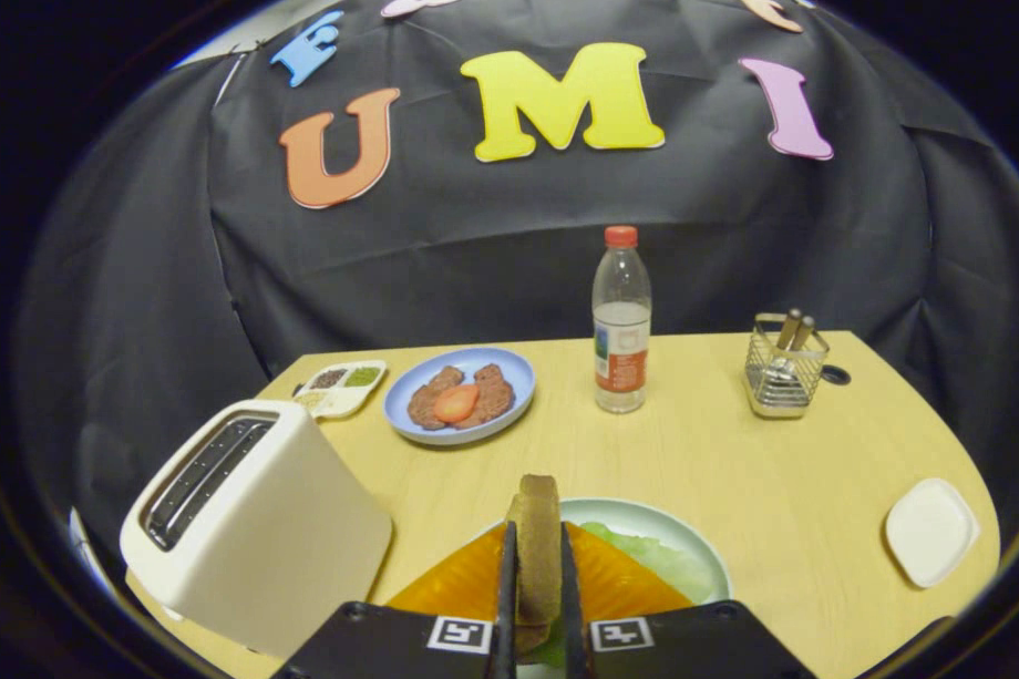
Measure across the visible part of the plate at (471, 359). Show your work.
True span ≈ 20.9 cm
Edge pixels: (385, 416), (535, 378)
Span in pixels = √((535 − 385)² + (416 − 378)²) = 155 px
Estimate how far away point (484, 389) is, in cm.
46.6
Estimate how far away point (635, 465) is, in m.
0.340
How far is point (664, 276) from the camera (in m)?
0.646
